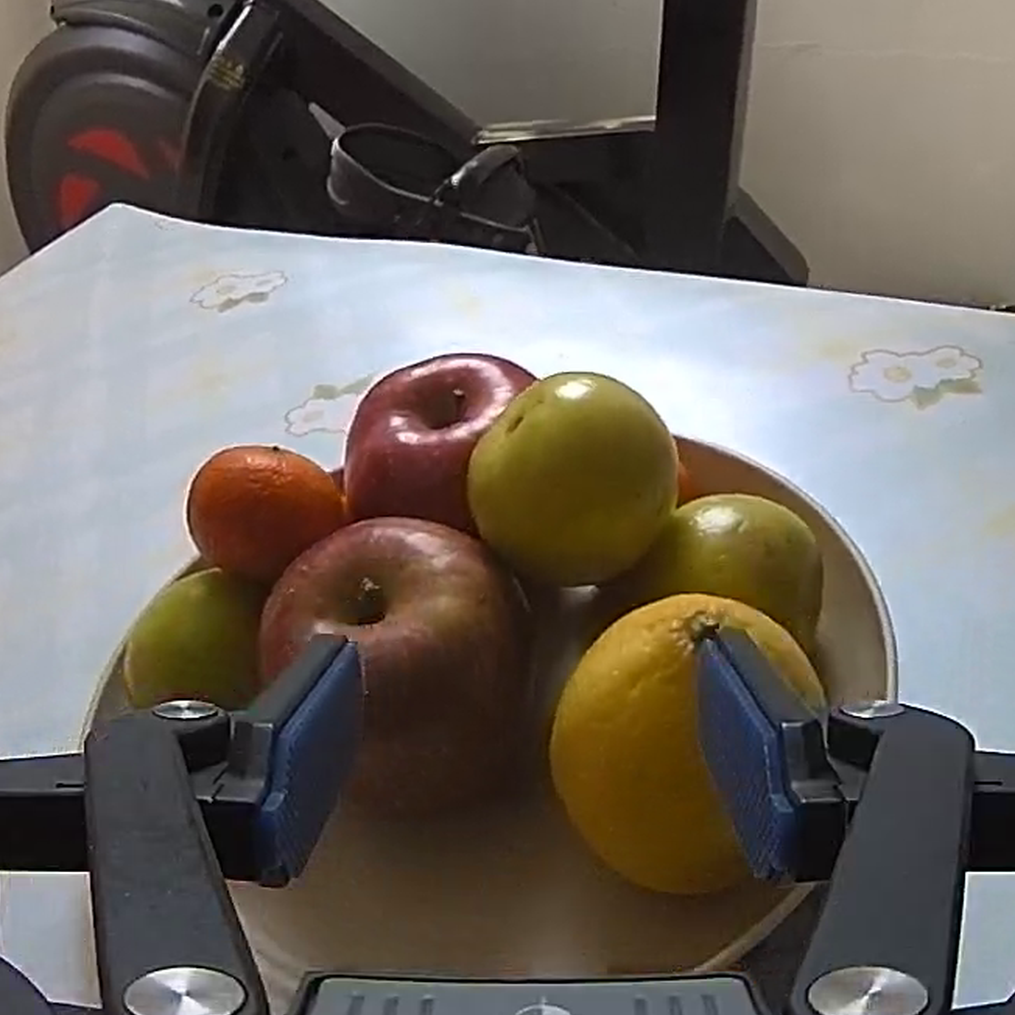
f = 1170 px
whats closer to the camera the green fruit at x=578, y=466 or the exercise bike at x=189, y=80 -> the green fruit
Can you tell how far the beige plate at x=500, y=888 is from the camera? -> 23.8 cm
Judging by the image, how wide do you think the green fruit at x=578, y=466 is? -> 4.3 cm
